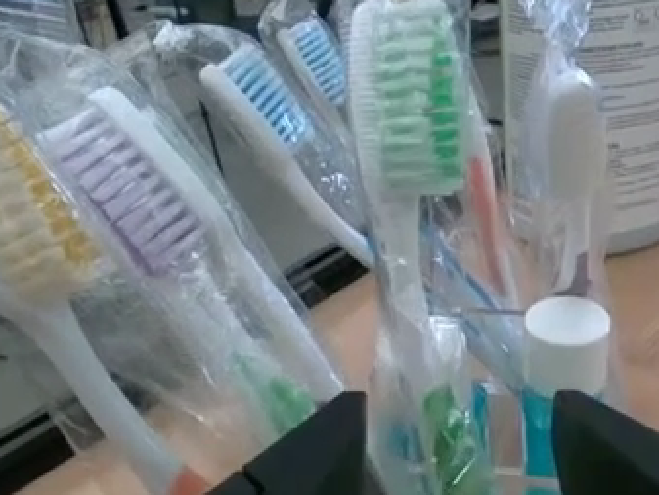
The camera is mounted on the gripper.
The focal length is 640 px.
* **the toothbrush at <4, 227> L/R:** Left
